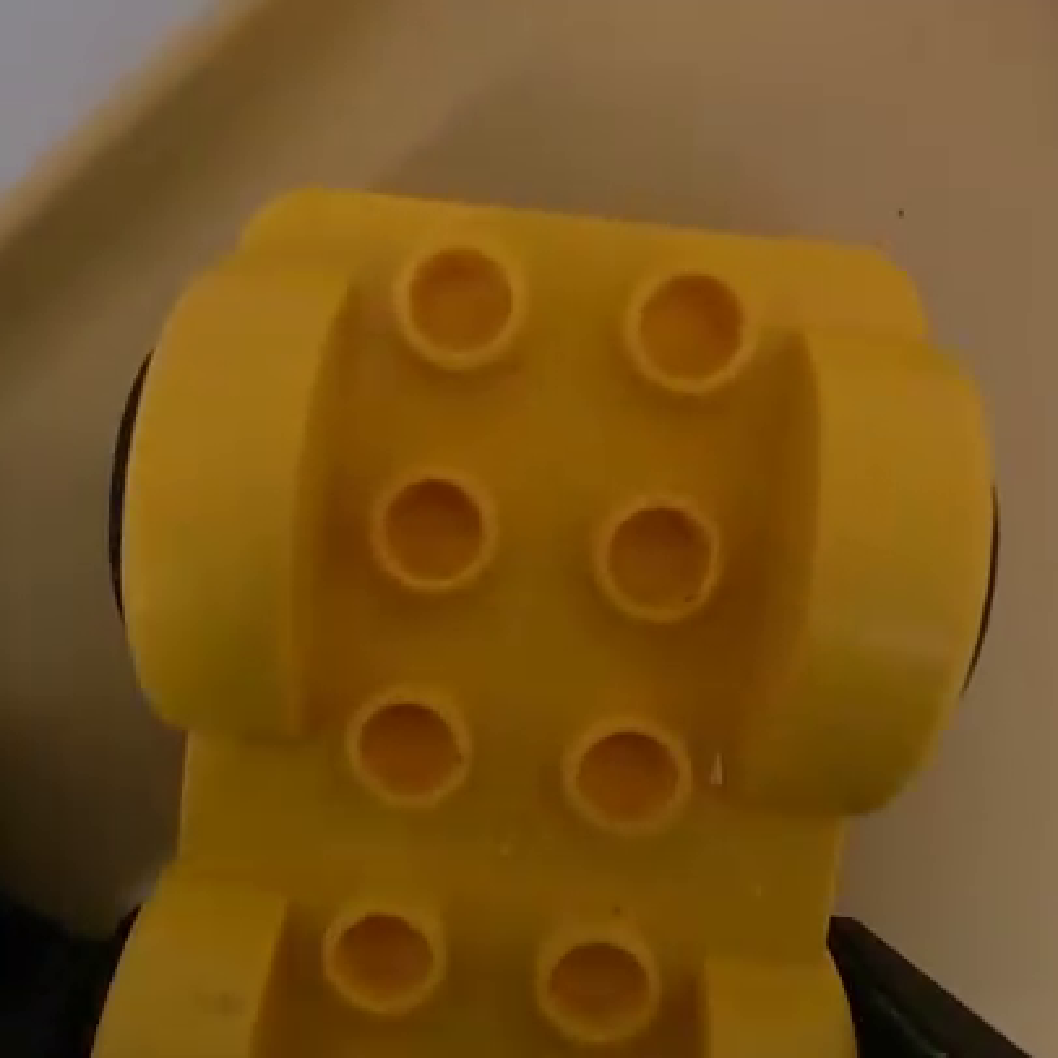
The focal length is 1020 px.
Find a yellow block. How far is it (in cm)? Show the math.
Location: (519, 663)
Endpoints: (152, 705), (924, 765)
Apparent size = sqrt((924 - 152)^2 + (765 - 705)^2) = 774 px
Real size: about 5.2 cm
Distance from the camera = focal length * real size / apparent size = 1020 * 5.2 / 774 = 6.9 cm
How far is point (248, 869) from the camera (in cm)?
7.4
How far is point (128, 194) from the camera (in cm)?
9.3
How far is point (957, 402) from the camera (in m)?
0.065
